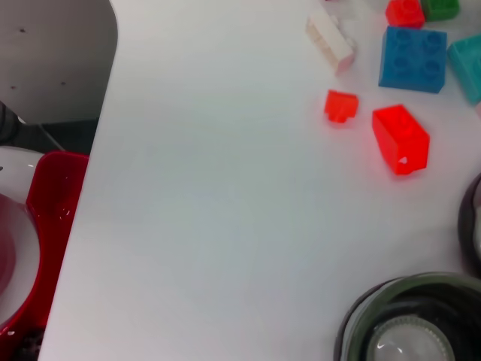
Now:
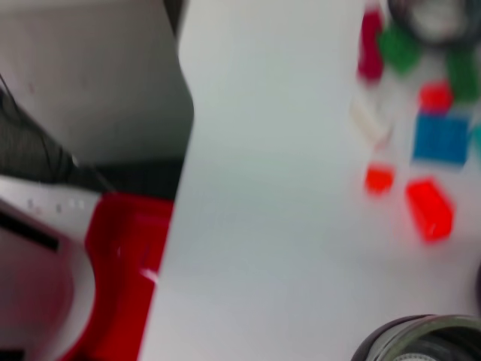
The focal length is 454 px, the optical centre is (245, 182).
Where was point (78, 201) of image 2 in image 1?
[23, 162]
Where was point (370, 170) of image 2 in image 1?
[331, 94]
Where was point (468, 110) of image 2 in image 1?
[444, 28]
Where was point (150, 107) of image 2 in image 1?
[98, 57]
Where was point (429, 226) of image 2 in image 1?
[400, 155]
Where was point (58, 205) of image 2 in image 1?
[1, 167]
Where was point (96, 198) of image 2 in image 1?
[40, 157]
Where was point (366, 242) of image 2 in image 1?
[326, 179]
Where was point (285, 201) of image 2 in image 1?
[232, 133]
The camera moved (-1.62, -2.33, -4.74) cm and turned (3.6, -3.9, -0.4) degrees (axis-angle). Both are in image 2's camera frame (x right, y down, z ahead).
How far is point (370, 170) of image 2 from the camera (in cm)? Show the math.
Same point in image 1: (331, 94)
Lens distortion: small
Corrected for the turn = (331, 94) rotated by (-3.6, 3.9, 0.4) degrees = (363, 123)
Disparity in y = 123 - 170 = -47 px
Pixels from centre = 123 - 182 = -59 px
Depth = (focal length * move down - pixels from centre * move ahead) / disparity = (454 * (-2.33) - (-59) * (-4.74)) / (-47) = (-1057.82 - 279.66) / (-47) = -1337.48 / (-47) = 28.5 cm
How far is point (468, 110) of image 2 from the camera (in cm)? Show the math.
Same point in image 1: (444, 28)
Lens distortion: small
Corrected for the turn = (444, 28) rotated by (-3.6, 3.9, 0.4) degrees = (479, 56)
Disparity in y = 56 - 110 = -54 px
Pixels from centre = 56 - 182 = -126 px
Depth = (focal length * move down - pixels from centre * move ahead) / disparity = (454 * (-2.33) - (-126) * (-4.74)) / (-54) = (-1057.82 - 597.24) / (-54) = -1655.06 / (-54) = 30.6 cm
